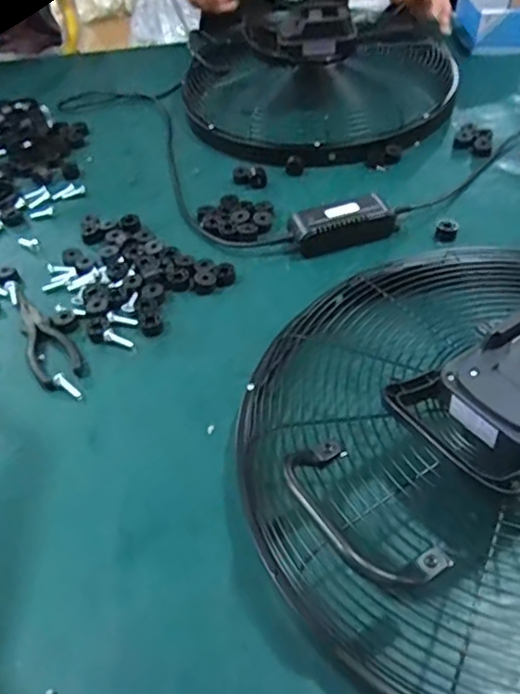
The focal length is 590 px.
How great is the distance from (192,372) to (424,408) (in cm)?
24.1

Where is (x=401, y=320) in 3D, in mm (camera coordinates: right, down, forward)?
(124, -24, 513)

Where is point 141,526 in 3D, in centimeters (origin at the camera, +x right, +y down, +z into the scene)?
(-9.7, 14.6, 47.8)

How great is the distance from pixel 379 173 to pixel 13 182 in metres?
0.533

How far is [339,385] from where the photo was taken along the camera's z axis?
0.495 m

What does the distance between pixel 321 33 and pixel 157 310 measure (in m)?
0.580

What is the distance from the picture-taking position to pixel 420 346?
48.5 cm

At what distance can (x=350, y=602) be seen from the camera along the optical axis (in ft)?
1.345

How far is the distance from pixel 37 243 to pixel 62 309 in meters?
0.154

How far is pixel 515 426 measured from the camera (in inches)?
15.01

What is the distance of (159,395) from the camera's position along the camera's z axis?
56.8 cm

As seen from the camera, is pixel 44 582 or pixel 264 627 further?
pixel 44 582

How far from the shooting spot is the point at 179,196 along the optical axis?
82.8 cm

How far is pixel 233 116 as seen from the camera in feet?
3.346

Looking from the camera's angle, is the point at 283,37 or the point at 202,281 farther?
the point at 283,37

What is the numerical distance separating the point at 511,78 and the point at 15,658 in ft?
3.759

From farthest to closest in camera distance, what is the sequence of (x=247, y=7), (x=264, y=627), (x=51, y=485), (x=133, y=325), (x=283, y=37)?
(x=247, y=7), (x=283, y=37), (x=133, y=325), (x=51, y=485), (x=264, y=627)

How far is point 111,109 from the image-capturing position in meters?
1.042

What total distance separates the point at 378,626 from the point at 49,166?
31.07 inches

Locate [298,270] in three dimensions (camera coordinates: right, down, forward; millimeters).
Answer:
(45, -91, 697)

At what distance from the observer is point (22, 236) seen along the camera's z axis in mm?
776

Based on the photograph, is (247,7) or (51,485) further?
(247,7)

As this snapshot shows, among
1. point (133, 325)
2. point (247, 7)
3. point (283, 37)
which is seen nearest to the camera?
point (133, 325)
